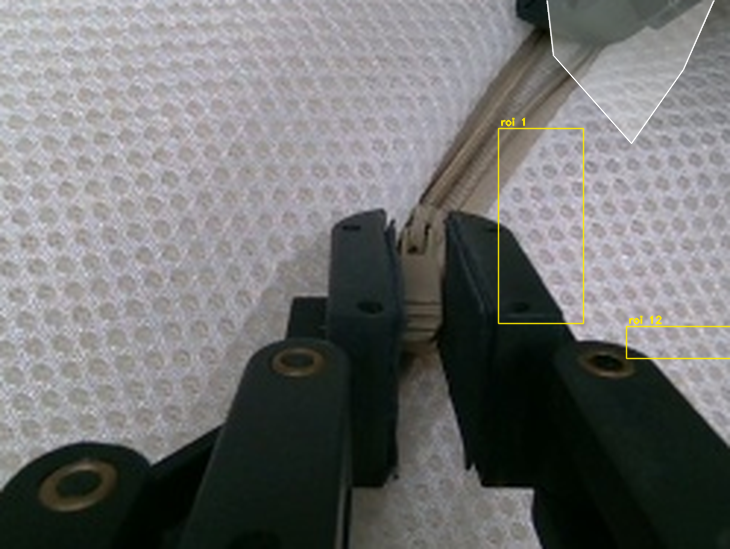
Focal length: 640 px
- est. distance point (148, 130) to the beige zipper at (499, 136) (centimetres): 7.0
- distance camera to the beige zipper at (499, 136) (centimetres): 13.1
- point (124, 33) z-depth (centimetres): 12.5
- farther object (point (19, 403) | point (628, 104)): point (628, 104)
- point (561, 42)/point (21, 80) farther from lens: point (561, 42)
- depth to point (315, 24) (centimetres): 13.2
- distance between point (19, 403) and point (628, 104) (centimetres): 13.2
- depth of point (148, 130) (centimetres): 12.0
